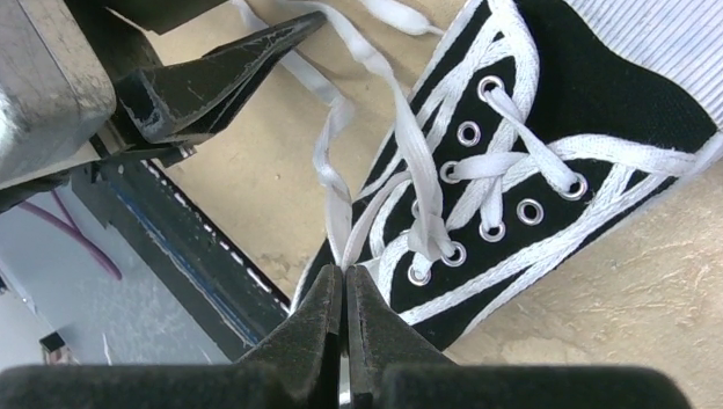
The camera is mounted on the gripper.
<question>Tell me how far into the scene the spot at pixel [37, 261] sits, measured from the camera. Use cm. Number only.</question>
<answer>70.1</answer>
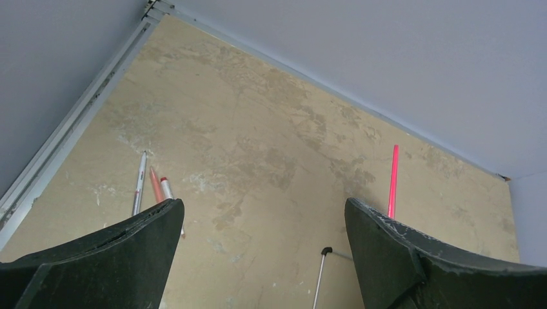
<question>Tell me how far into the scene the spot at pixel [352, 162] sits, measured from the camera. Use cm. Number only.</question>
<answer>67.1</answer>
